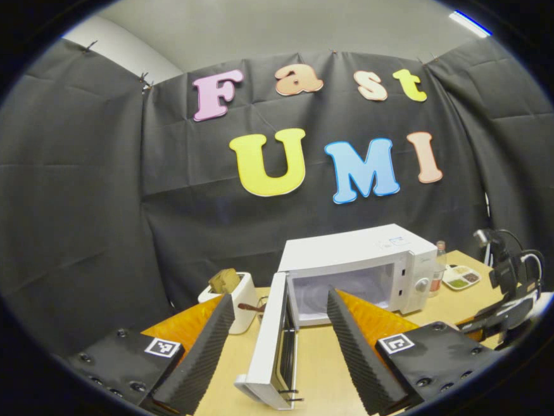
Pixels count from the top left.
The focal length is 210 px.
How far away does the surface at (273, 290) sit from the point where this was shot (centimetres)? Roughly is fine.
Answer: 42cm
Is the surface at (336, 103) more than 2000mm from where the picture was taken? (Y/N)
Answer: N
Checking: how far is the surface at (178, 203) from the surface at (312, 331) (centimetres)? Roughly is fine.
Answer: 83cm
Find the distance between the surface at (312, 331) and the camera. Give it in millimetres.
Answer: 530mm
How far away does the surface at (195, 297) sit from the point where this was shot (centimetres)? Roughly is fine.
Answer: 91cm
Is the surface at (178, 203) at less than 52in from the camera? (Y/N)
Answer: Y
